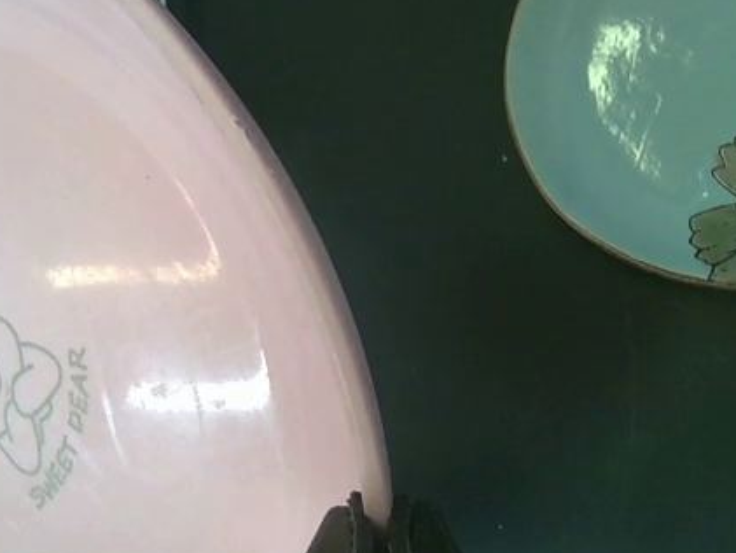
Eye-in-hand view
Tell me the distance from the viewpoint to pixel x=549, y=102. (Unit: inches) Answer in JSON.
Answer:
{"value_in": 12.8}
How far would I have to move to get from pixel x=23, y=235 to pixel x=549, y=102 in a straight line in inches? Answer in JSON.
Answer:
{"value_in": 10.0}
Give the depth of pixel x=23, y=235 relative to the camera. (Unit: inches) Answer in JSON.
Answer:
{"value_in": 5.3}
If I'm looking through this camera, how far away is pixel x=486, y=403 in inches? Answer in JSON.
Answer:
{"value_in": 13.6}
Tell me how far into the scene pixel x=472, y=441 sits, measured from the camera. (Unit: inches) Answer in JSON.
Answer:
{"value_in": 13.7}
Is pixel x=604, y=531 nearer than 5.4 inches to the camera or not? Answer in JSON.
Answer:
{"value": false}
